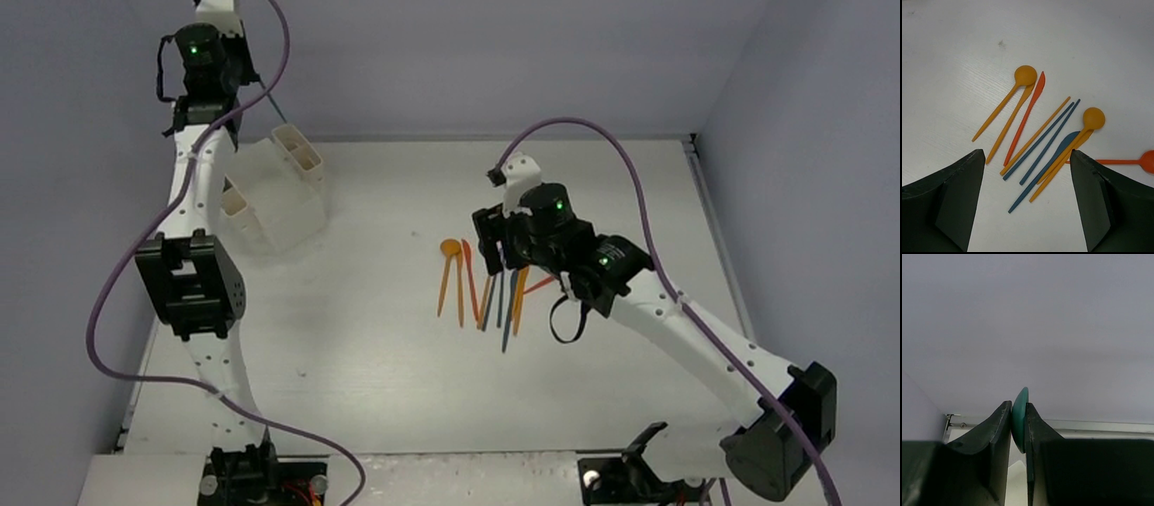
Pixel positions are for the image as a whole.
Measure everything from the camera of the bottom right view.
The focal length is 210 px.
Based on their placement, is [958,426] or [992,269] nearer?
[992,269]

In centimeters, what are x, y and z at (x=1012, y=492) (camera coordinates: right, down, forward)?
(-3.0, 21.8, 39.1)

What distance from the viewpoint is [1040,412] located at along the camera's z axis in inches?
17.70

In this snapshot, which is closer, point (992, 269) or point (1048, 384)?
point (992, 269)

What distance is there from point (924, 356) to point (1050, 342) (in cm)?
19.5

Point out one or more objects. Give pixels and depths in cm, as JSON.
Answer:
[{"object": "teal spoon", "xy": [1020, 419], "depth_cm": 12.2}]

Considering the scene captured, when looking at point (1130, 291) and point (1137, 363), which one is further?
point (1137, 363)

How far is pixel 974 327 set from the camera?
25.6 cm

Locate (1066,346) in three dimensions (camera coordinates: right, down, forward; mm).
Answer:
(51, -44, 274)

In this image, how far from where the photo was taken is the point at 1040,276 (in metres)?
0.20

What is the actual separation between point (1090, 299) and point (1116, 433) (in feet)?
1.10

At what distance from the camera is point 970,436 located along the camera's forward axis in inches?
3.29

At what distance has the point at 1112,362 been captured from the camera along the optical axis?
29.4cm

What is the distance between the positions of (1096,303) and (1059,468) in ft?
0.72

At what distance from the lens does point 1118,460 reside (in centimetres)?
3.1

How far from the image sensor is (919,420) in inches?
16.20

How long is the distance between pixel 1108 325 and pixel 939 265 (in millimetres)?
188

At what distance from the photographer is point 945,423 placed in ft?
1.64
